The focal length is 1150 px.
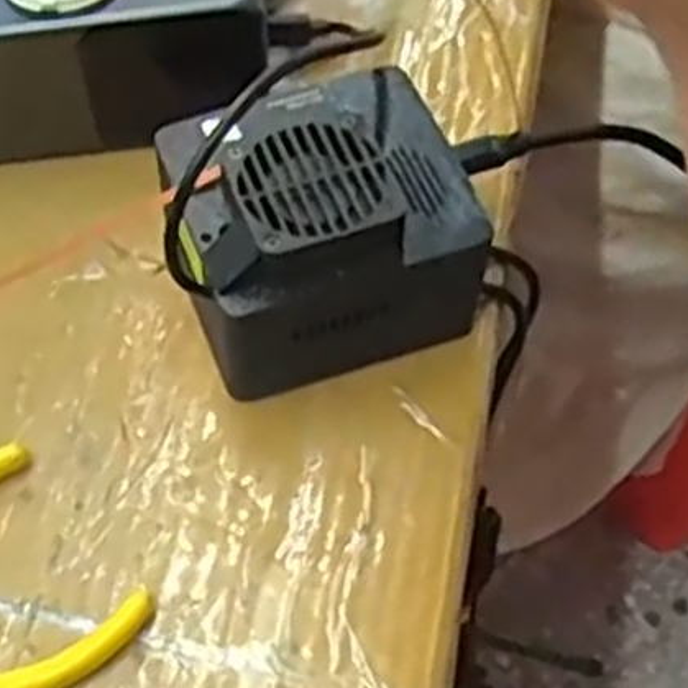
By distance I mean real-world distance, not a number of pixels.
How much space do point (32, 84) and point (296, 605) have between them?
0.597 feet

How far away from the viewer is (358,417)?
13.10 inches

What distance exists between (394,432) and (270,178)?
0.261 feet

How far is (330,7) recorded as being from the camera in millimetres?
402

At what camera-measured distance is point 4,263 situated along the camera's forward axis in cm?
36.1

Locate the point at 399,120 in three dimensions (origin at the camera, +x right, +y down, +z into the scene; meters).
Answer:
(0.015, -0.062, 0.337)

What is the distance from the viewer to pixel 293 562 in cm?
30.6

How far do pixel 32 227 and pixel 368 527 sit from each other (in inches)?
5.88

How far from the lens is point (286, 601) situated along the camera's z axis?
299mm

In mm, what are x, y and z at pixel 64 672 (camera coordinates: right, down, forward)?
(-70, 83, 280)

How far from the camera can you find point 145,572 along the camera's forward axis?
0.303 meters

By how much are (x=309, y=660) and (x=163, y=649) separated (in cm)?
3.8

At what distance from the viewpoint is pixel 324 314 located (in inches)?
12.36

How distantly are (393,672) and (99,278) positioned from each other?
0.153 meters

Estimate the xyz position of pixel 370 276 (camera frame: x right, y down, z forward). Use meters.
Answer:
(0.006, -0.017, 0.312)

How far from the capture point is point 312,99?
0.341m

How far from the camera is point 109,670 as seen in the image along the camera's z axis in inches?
11.32

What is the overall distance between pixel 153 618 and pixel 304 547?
0.045 metres
